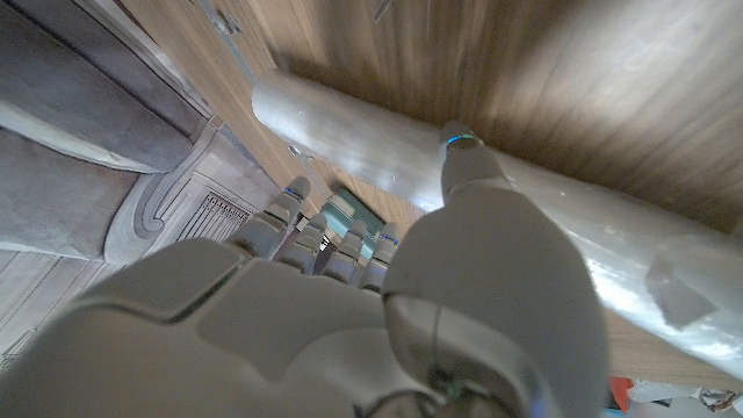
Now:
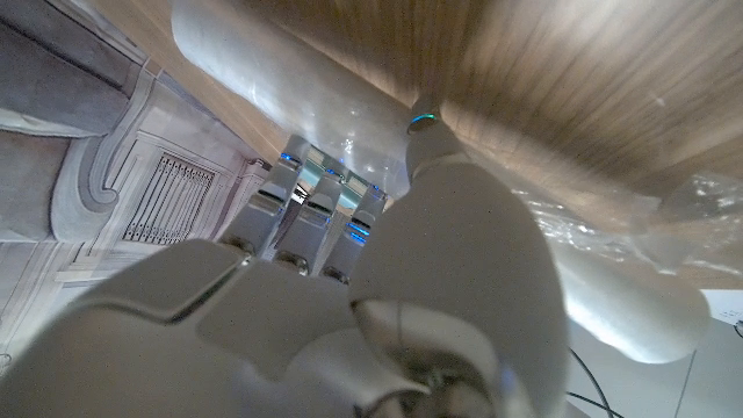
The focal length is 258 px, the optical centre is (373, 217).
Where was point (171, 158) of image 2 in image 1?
[215, 197]
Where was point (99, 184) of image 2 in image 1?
[151, 213]
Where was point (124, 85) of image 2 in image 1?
[192, 134]
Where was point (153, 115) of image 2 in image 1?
[209, 159]
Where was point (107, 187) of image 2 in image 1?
[157, 217]
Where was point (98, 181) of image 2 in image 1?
[151, 211]
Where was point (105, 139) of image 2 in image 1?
[165, 176]
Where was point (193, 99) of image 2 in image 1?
[243, 148]
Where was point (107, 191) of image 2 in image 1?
[156, 220]
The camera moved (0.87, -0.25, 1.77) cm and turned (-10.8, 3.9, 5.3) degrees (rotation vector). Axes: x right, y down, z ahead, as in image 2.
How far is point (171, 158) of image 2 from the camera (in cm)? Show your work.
Match in image 1: (215, 197)
Lens distortion: small
With the camera's turn undone = (215, 197) rotated by (10.8, -3.9, -5.3) degrees = (181, 162)
Parallax in x = 181 - 171 = 10 px
Pixels from centre = 181 - 373 = -192 px
Depth = (focal length * move right - pixels from centre * move ahead) / parallax = (258 * 0.87 - (-192) * 1.77) / 10 = (224.46 - (-339.84)) / 10 = 564.3 / 10 = 56.4 cm
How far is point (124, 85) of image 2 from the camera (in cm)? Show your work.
Match in image 1: (192, 134)
Lens distortion: small, but non-square pixels can throw off triangulation
Depth by eye ~ 44.0 cm
